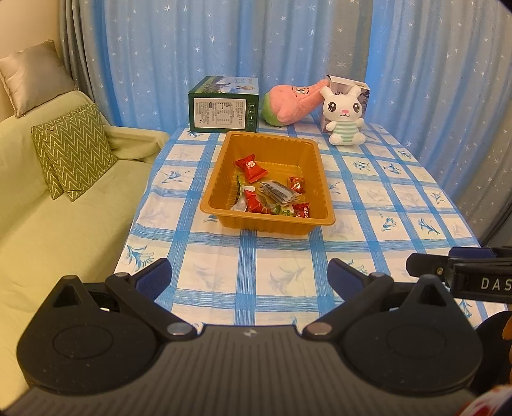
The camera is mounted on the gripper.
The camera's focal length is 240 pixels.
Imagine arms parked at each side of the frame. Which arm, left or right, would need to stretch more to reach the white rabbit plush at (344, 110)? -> left
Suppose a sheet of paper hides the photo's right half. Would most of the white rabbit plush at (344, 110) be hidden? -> yes
